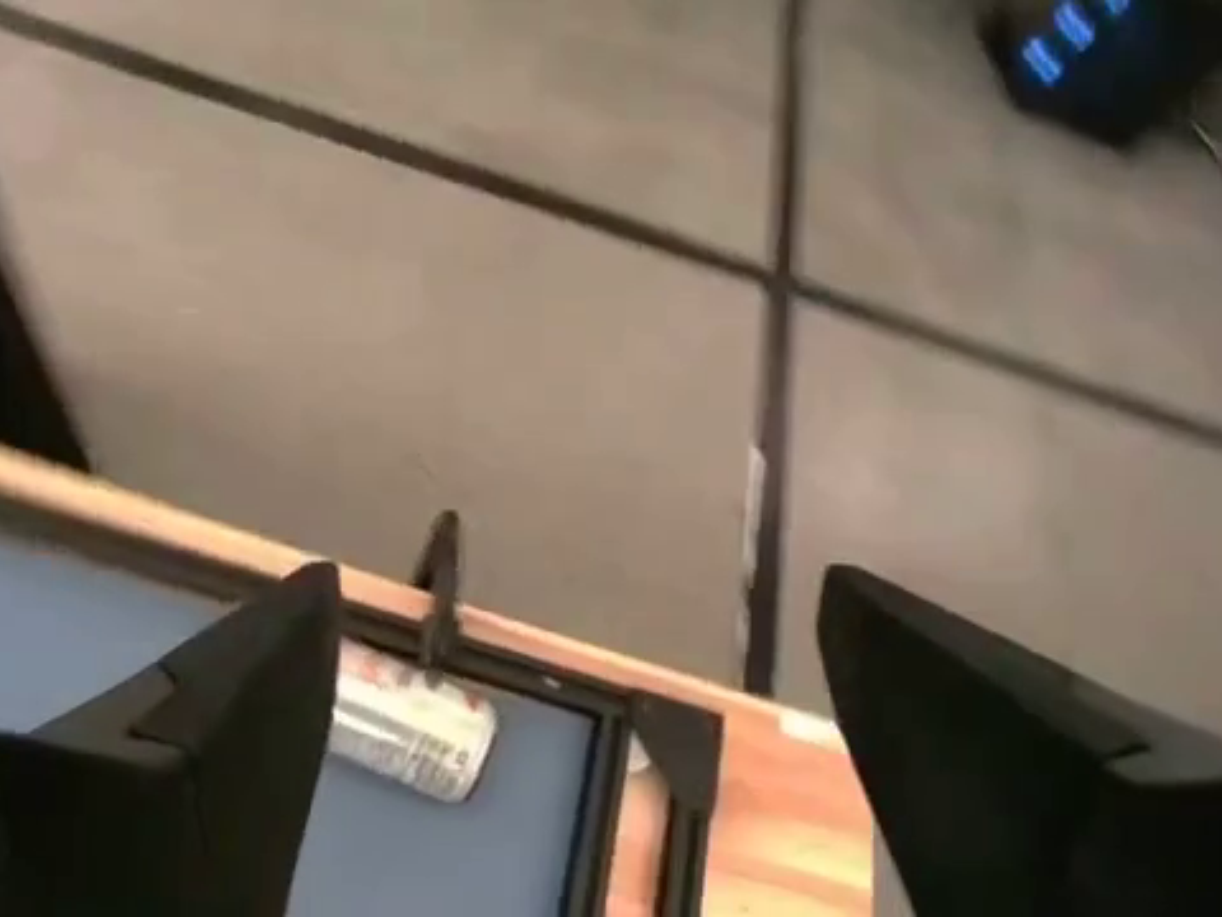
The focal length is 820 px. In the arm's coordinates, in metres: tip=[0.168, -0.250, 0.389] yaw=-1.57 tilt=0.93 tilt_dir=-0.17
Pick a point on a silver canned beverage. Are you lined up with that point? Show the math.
Silver canned beverage: pixel (416, 727)
Spot straight below the gripper: (367, 864)
Offset right in the picture ≈ 0.014 m
Offset up in the picture ≈ 0.058 m
Picture right, in the arm's axes = (cos(yaw), sin(yaw)) = (cos(-1.57), sin(-1.57)) = (0.001, -1.000)
Picture up, in the arm's axes = (-sin(yaw), cos(yaw)) = (1.000, 0.001)
Move = offset right * picture right + offset up * picture up = 0.014 * (0.001, -1.000) + 0.058 * (1.000, 0.001) = (0.058, -0.014) m
Target = tip + move = (0.168, -0.250) + (0.058, -0.014) = (0.226, -0.264) m
Length of the move = sqrt(0.058^2 + (-0.014)^2) = 0.060 m
Lined up (within 0.02 m)? 0.060 >= 0.02, so no
